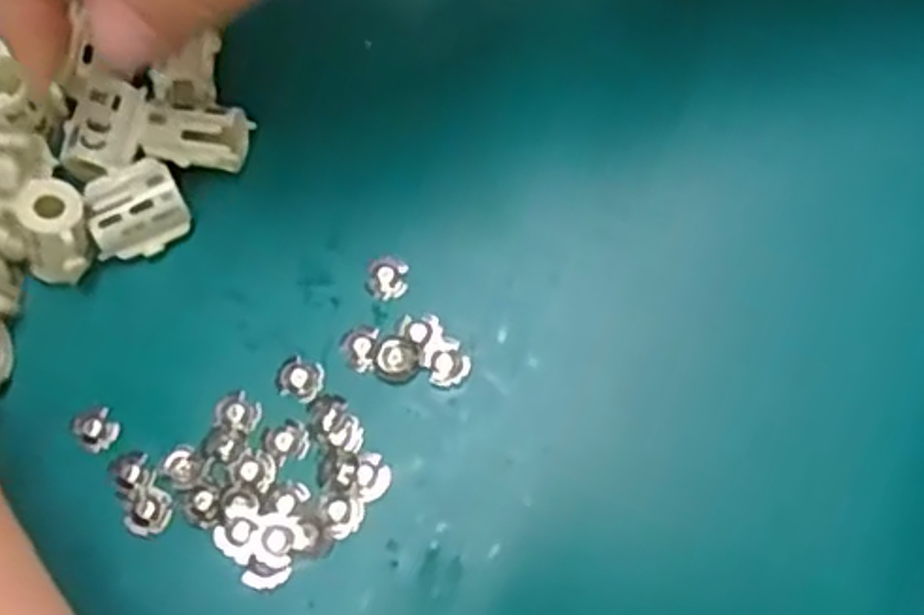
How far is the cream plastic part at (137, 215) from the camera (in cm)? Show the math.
Opposite edges: (88, 233), (180, 192)
Real span ≈ 2.3 cm
Span in the image = √((180 − 88)² + (233 − 192)²) = 101 px
Focal length ≈ 1060 px
Distance = focal length × real span ÷ span in the image = 1060 × 2.3 ÷ 101 = 24.1 cm
